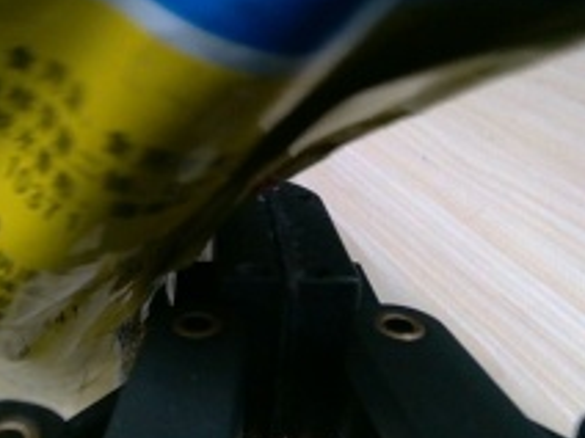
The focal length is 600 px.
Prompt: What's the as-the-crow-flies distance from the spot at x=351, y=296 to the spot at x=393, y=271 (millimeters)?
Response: 232 millimeters

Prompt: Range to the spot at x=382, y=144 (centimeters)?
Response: 37.8 centimeters

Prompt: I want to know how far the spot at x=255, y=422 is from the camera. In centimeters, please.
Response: 8.2 centimeters

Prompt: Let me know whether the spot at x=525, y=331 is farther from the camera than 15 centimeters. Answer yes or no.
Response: yes

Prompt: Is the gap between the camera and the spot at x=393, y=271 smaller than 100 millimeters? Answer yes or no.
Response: no

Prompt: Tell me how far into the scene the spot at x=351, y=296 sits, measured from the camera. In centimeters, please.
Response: 7.8 centimeters

